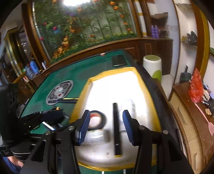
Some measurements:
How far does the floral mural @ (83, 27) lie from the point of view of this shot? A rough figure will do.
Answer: About 1019 millimeters.
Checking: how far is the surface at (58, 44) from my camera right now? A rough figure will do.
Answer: About 1157 millimeters.
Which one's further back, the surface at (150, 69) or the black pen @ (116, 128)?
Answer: The surface at (150, 69).
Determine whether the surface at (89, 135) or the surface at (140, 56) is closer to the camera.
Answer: The surface at (89, 135).
